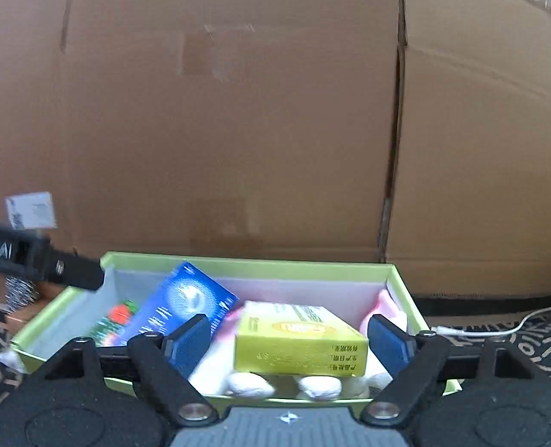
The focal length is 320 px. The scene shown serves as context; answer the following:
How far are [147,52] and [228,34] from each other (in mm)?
76

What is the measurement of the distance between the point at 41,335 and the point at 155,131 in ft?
0.66

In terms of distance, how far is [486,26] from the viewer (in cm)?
24.3

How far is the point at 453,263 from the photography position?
327 mm

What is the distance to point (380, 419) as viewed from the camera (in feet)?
0.16

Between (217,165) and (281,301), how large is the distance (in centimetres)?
13.9

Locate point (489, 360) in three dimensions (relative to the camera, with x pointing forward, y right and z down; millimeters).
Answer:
(66, 58, 36)

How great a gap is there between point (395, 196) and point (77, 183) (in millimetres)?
325

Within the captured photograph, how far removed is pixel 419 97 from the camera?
0.889 feet

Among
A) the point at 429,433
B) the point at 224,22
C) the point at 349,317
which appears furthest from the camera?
the point at 349,317

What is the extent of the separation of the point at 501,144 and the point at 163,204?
14.42 inches

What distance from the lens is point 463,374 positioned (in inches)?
2.83

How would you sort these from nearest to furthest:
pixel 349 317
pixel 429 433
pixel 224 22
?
pixel 429 433 → pixel 224 22 → pixel 349 317

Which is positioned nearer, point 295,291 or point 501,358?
point 501,358

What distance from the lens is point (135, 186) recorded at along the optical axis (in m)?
0.29

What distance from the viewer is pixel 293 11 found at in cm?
24.5

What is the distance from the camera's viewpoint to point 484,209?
1.007ft

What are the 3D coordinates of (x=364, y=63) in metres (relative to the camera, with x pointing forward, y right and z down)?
(0.263, 0.081, -0.150)

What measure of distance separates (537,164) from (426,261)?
0.20 m

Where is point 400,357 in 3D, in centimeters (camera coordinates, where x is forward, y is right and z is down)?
(9.0, 4.0, 4.3)

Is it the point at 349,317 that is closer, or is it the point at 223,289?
the point at 223,289

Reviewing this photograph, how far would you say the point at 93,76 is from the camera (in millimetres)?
251

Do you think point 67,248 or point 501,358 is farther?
point 67,248
